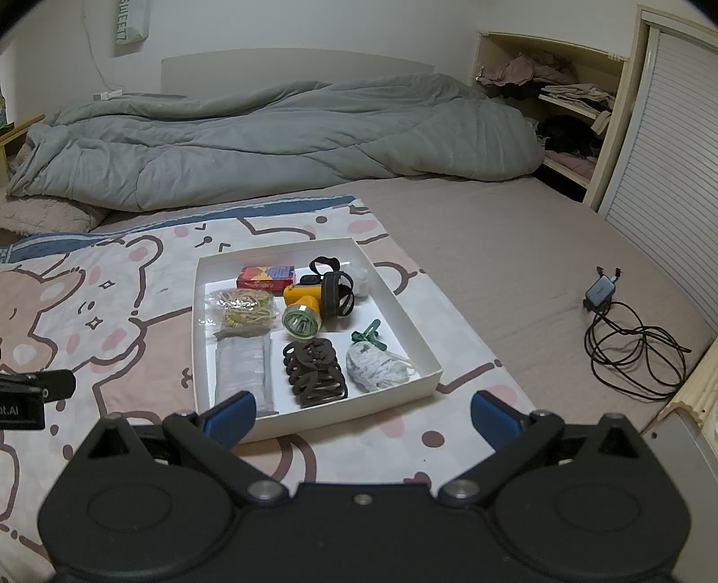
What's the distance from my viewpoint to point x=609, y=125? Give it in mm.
800 mm

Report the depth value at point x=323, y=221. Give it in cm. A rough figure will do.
71 cm

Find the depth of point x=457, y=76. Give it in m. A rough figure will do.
1.30 m

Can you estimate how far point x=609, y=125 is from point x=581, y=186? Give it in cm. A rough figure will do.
30 cm

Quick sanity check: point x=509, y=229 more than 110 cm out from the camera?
no

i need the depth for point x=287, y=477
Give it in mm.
310 mm

